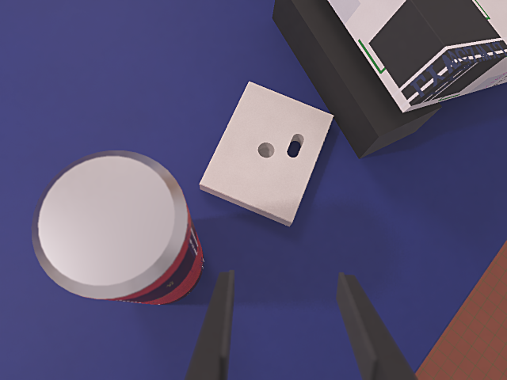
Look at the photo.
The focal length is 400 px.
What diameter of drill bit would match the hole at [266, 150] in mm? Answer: 12
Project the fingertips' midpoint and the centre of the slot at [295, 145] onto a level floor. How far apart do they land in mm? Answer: 110
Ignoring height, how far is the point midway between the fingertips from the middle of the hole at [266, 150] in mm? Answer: 101
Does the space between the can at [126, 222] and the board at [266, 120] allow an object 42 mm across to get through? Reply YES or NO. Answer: NO
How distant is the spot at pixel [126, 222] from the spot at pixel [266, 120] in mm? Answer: 170
